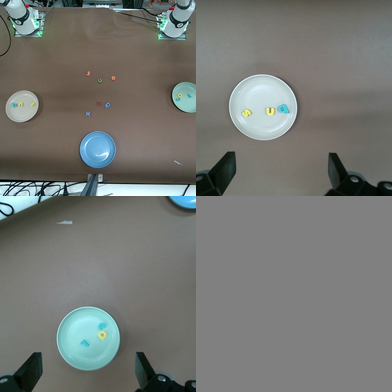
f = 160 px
**Question:** Is the beige plate at pixel (260, 87) beyond where the jaws end up after a 50 centimeters advance along their pointing direction? (Y/N)
**Answer:** N.

**Question:** What planar move lines the claw up with the beige plate at pixel (260, 87), no forward motion?
**Answer:** Translate 8.7 centimeters left and 5.5 centimeters up.

